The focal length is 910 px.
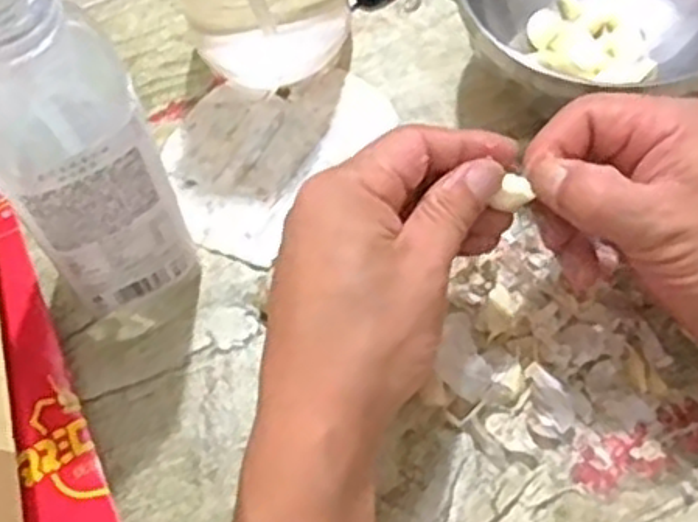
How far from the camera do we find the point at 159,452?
0.400m

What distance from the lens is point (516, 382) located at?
0.398m

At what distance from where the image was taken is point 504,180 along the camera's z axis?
0.362 meters

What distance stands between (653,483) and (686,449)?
0.022 meters

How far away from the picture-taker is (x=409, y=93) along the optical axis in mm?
490

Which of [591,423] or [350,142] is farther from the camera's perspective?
[350,142]

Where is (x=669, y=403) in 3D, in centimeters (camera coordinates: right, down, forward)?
(14.1, 6.3, 39.6)

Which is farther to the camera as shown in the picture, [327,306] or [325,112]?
[325,112]

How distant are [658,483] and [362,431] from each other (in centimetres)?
14.7

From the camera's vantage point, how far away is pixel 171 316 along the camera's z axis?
434 mm

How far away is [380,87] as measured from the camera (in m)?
0.493

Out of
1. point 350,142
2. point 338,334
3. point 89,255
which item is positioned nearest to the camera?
point 338,334

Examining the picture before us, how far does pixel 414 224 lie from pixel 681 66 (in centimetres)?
18.2

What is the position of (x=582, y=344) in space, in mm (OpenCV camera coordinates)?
(103, 37, 401)

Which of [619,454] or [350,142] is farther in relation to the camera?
[350,142]

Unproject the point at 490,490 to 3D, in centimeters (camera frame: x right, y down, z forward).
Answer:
(6.0, 9.8, 38.3)

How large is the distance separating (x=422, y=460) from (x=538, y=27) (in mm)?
237

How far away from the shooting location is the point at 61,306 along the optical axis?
432 mm

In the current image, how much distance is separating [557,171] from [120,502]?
0.229 m

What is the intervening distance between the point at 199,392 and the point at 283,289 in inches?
4.32

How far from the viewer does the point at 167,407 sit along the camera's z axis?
0.410 metres

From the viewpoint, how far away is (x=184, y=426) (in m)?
0.406

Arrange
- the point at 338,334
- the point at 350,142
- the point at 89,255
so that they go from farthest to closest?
the point at 350,142
the point at 89,255
the point at 338,334
